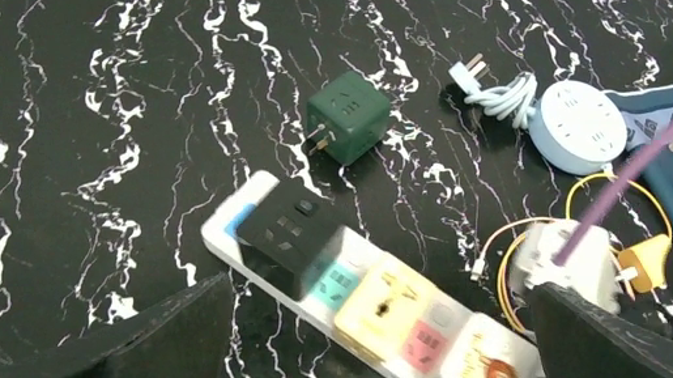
(1) Relative distance to fingertips: is the green cube or the white power strip at (437, 361) closer?
A. the green cube
B. the white power strip
Solution: B. the white power strip
